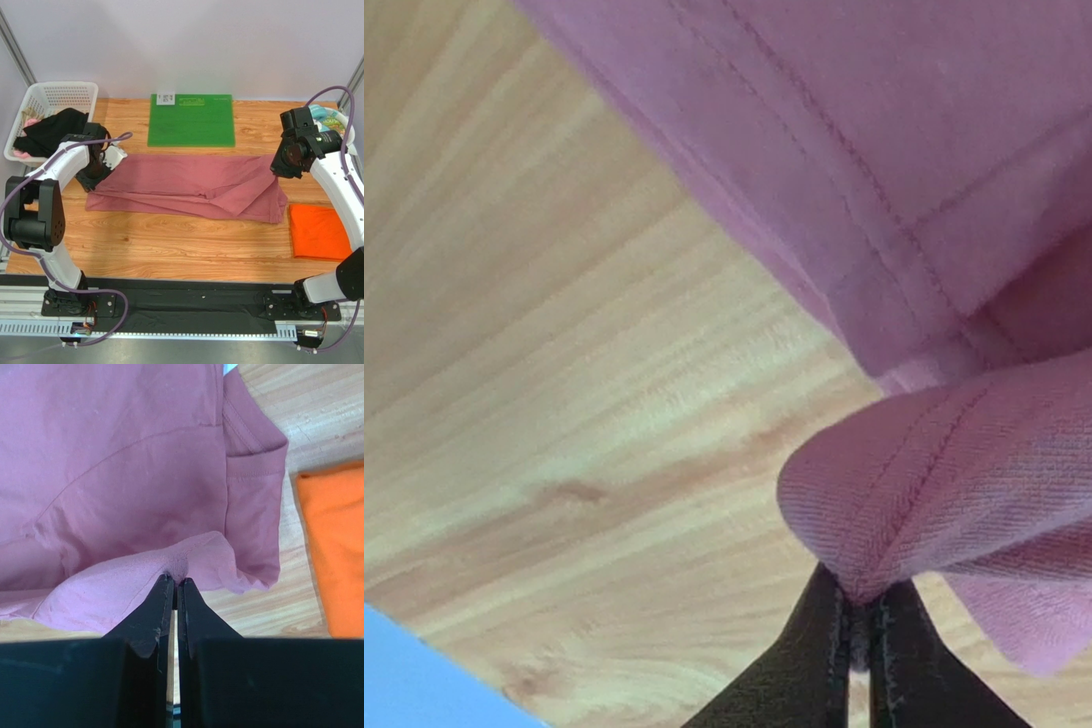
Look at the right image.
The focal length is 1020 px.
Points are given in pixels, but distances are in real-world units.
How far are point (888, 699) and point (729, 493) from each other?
13.9 centimetres

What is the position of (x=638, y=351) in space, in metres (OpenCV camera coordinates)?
(-0.017, -0.002, 0.208)

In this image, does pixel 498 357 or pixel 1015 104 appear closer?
pixel 1015 104

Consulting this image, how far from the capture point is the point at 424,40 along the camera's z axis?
0.576 ft

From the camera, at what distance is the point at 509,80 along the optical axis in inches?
6.91

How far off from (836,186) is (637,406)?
0.078 meters

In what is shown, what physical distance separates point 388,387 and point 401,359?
1.2cm

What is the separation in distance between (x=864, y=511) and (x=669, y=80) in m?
0.072

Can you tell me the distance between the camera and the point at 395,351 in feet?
0.764

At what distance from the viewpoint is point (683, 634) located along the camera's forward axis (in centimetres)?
27.6

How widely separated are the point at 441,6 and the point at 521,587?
163mm

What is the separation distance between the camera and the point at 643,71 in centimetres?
16.0

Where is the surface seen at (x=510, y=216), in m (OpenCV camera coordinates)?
(-0.038, -0.026, 0.195)

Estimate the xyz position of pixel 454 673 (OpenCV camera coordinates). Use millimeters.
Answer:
(-88, 101, 339)

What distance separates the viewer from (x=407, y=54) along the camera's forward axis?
17.9 cm

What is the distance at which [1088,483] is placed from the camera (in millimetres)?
126

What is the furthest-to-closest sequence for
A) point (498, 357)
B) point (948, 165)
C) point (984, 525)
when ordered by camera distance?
1. point (498, 357)
2. point (948, 165)
3. point (984, 525)

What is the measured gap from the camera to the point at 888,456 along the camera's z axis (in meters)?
0.133

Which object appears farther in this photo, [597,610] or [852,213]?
[597,610]

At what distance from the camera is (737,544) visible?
0.241m

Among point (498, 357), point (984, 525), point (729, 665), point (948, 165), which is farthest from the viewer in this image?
point (729, 665)

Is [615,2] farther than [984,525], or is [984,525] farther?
[615,2]

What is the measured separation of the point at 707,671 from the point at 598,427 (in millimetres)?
95
